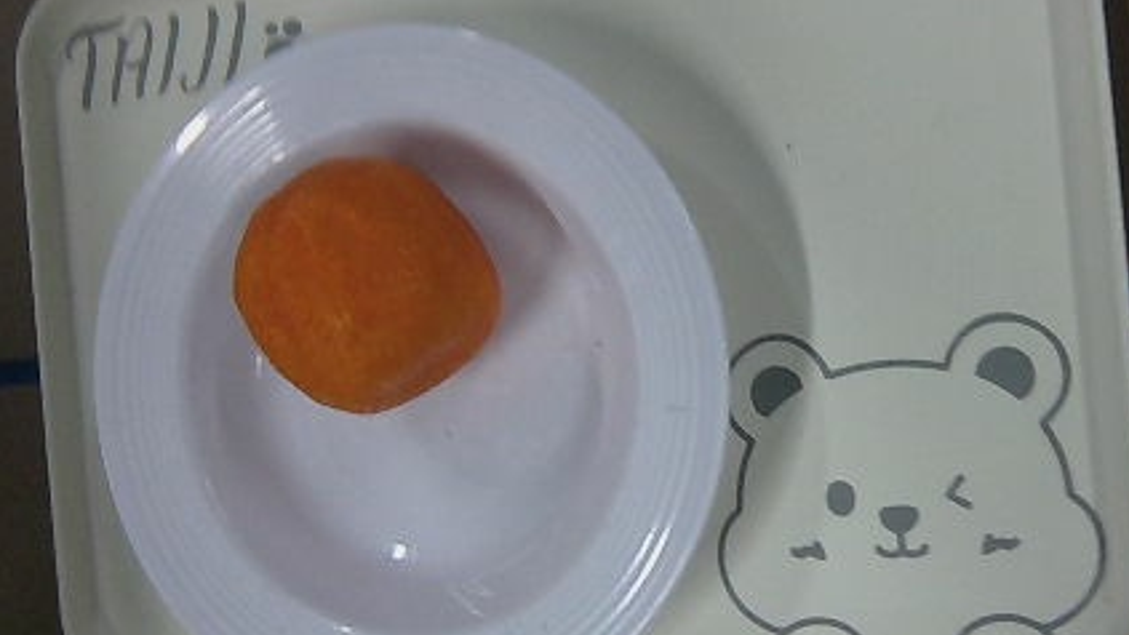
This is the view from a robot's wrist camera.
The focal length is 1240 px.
### I'd like the distance from the camera to the white round plate @ (447, 558).
Approximately 41.2 centimeters.

### Calculate the distance from the orange @ (369, 292) to the white round plate @ (447, 558).
Approximately 10.6 centimeters.

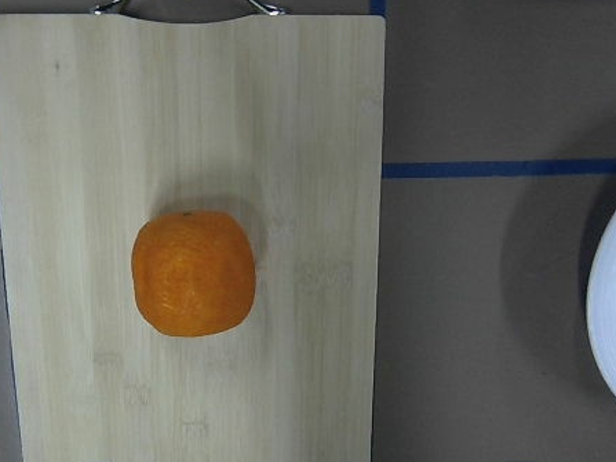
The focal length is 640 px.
### I'd like the distance from the camera to the bamboo cutting board @ (128, 119).
Approximately 38.9 centimeters.

### Calculate the distance from the orange @ (192, 264) to the metal handle @ (116, 7).
Approximately 16.7 centimeters.

